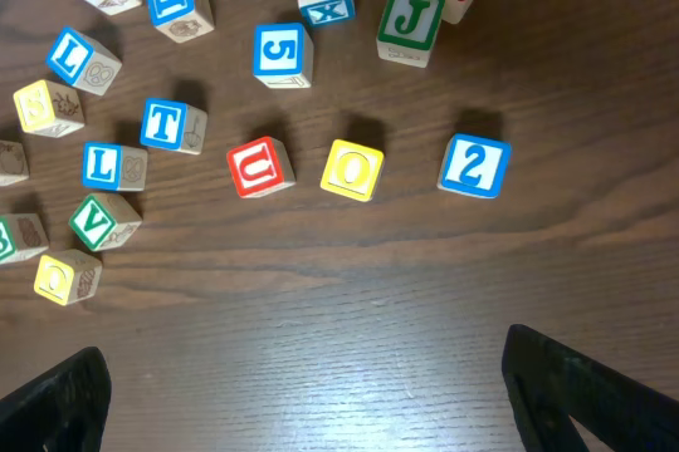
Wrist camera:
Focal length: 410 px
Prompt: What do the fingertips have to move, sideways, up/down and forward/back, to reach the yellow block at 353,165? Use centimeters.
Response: 3.4 cm to the right, 0.5 cm up and 15.4 cm forward

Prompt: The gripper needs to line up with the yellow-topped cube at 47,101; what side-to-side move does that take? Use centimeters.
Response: 17.2 cm to the left

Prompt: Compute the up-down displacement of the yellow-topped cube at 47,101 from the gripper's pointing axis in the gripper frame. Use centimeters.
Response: 3.2 cm up

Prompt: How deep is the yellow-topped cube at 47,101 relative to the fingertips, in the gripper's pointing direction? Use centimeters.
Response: 21.9 cm

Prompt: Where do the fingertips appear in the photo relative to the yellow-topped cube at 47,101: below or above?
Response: below

